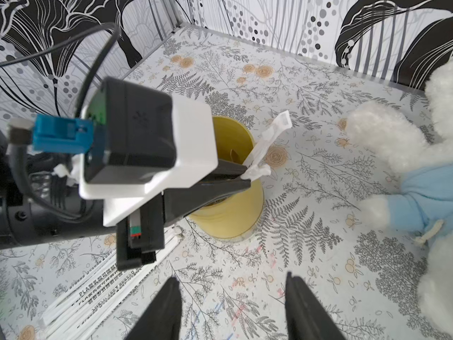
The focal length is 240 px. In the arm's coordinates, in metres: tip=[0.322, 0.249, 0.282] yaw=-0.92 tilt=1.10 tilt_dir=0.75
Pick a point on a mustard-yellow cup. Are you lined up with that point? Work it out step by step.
Mustard-yellow cup: at (228, 218)
Going straight down, the gripper lands at: (272, 325)
Offset right in the image ≈ -0.036 m
Offset up in the image ≈ 0.090 m
Image right, in the arm's axes = (cos(yaw), sin(yaw)) = (cos(-0.92), sin(-0.92)) = (0.606, -0.796)
Image up, in the arm's axes = (-sin(yaw), cos(yaw)) = (0.796, 0.606)
Move = offset right × image right + offset up × image up = -0.036 × (0.606, -0.796) + 0.090 × (0.796, 0.606) = (0.050, 0.083) m
Target = tip + move = (0.322, 0.249) + (0.050, 0.083) = (0.372, 0.332) m
Length of the move = √(0.050² + 0.083²) = 0.097 m
Lined up (within 0.02 m)? 0.097 ≥ 0.02, so no
